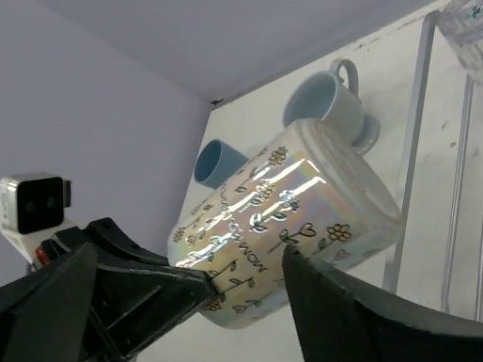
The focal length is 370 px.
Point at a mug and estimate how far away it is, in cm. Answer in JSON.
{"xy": [307, 193], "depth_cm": 17.7}
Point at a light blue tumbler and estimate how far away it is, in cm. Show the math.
Location: (219, 160)
Endpoints: (204, 185), (230, 146)
Apparent span = sqrt((230 - 204)^2 + (185 - 146)^2) = 47 px
Physical span: about 7.3 cm
Depth = focal length * physical span / apparent span = 370 * 7.3 / 47 = 57.5 cm
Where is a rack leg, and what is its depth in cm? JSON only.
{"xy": [420, 83], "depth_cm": 31.7}
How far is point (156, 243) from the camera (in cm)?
86.7
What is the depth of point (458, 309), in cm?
31.8
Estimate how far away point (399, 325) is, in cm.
6.6
